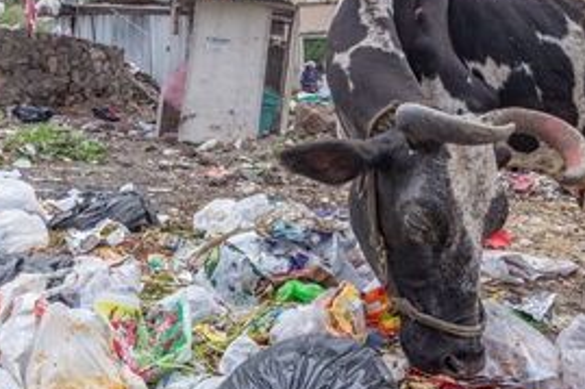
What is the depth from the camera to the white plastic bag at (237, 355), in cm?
278.1
